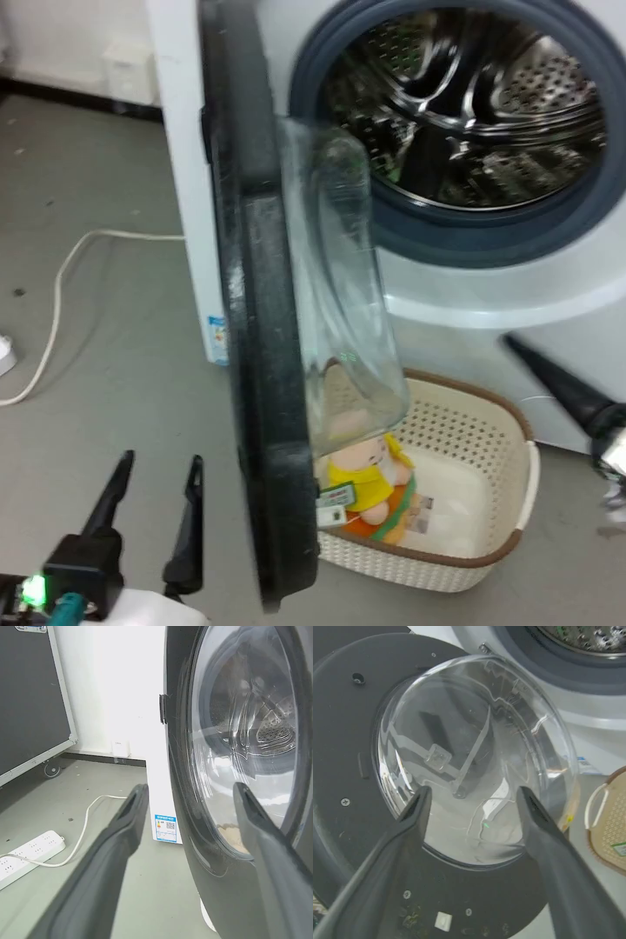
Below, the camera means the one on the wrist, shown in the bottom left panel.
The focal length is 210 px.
Question: So how far is point (160, 829) from point (8, 864)? Give it in m.
Answer: Measured point to point, point (160, 829) and point (8, 864) are 0.474 m apart.

Question: I want to know how far point (90, 770) is from the camera. Give it in m.
Answer: From where the picture was taken, point (90, 770) is about 1.288 m away.

Question: Distance from camera: which is greater, point (173, 889) or point (23, 824)?
Answer: Between point (23, 824) and point (173, 889), the one that lies farther from the camera is point (23, 824).

